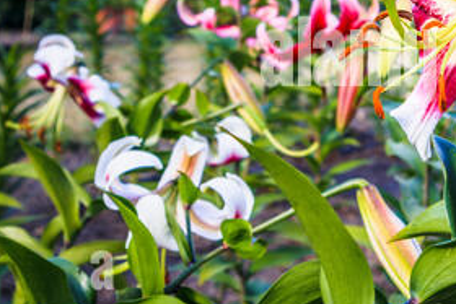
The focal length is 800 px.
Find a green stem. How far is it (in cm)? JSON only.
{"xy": [258, 230], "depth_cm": 66.9}
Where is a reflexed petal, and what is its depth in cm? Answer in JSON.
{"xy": [455, 86], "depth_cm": 56.9}
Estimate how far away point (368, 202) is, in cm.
62.4
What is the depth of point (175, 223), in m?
0.660
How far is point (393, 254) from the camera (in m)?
0.606
